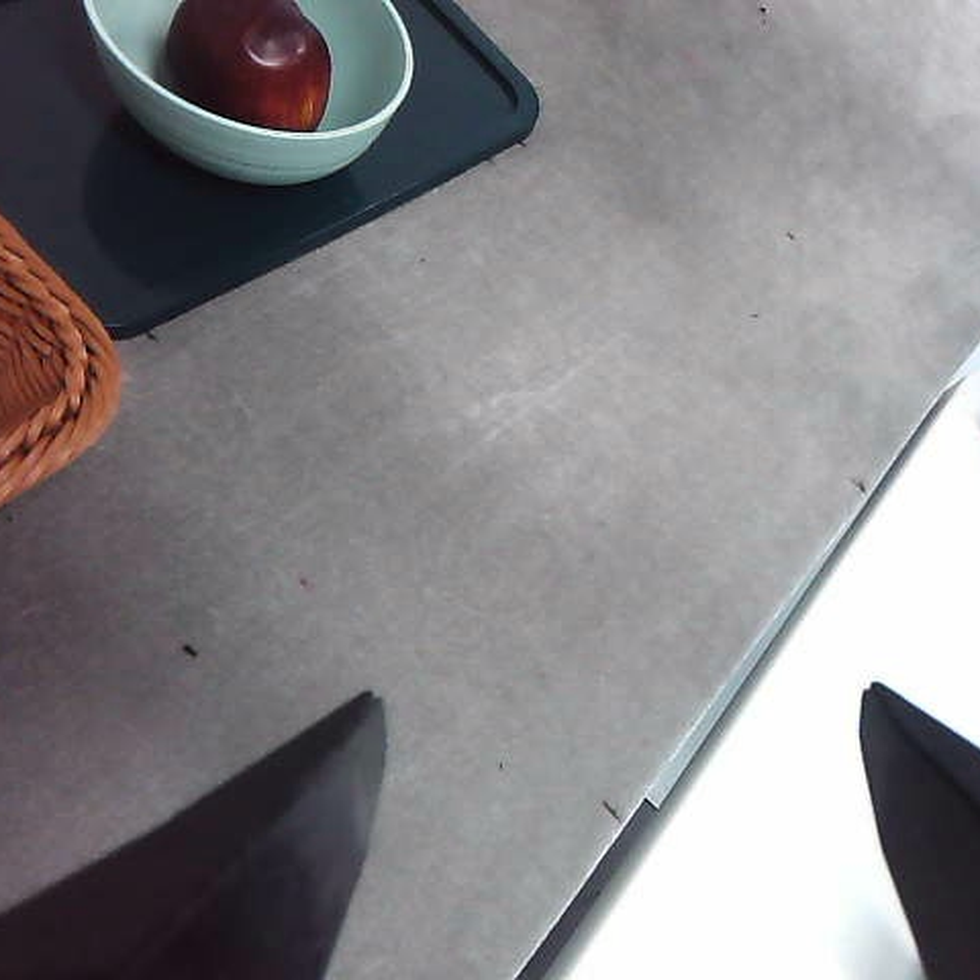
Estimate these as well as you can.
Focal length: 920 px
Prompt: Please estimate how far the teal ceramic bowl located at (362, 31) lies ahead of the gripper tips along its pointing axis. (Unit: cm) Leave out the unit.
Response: 34.0

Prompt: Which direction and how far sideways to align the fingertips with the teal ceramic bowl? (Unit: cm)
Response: 11.5 to the left

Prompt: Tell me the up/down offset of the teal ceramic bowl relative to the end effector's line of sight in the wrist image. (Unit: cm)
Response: 11.6 up

